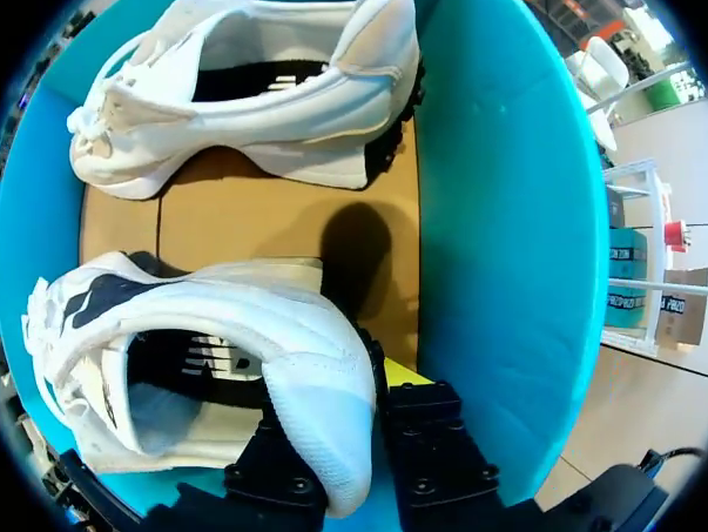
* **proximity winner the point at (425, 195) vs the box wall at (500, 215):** the box wall at (500, 215)
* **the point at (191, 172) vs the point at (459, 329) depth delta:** 1.4 in
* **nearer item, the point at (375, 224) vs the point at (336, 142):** the point at (336, 142)
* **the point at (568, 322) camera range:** 2.0 in
